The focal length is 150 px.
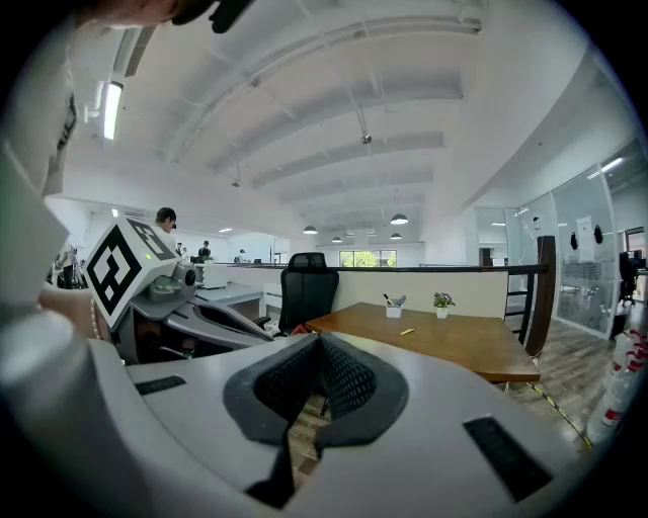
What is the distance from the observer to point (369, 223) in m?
6.38

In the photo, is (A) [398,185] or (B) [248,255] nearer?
(A) [398,185]

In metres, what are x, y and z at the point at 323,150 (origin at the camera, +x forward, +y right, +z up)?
(3.243, 0.008, 2.550)

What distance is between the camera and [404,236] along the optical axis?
19.314 ft

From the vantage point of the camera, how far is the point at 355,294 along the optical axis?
1.24 metres

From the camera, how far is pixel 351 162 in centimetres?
360.2

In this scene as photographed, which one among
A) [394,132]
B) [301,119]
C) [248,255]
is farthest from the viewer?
[248,255]

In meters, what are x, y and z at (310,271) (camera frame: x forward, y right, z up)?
(1.297, -0.110, -0.132)

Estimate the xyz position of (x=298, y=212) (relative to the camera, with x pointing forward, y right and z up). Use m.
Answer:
(6.399, -1.077, 1.868)

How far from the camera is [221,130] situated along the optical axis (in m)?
2.19

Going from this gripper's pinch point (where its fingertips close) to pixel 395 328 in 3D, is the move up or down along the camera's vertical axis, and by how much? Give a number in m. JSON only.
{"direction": "down", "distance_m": 0.309}

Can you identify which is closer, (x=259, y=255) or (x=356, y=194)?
(x=356, y=194)

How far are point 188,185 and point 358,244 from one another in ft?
20.77

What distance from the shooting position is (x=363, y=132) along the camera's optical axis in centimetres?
194.0

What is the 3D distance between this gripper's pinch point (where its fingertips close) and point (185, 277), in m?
0.14

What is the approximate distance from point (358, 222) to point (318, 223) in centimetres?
181.0

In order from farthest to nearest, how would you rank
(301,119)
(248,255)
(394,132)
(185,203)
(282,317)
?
1. (248,255)
2. (185,203)
3. (394,132)
4. (301,119)
5. (282,317)

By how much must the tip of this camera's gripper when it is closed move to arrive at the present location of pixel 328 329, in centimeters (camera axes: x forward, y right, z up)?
(60.3, 3.3, -30.7)

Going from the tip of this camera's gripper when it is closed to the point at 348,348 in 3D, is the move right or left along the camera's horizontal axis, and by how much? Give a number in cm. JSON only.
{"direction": "right", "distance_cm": 2.2}

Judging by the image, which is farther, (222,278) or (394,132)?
(394,132)

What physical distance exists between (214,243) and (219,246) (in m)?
0.23

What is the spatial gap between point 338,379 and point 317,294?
1.18 metres

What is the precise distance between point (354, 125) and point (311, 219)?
14.593 feet

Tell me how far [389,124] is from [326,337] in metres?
3.79

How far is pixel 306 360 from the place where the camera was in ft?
0.28

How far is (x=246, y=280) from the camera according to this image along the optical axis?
176.3 cm

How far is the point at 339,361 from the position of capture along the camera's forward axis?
0.08m
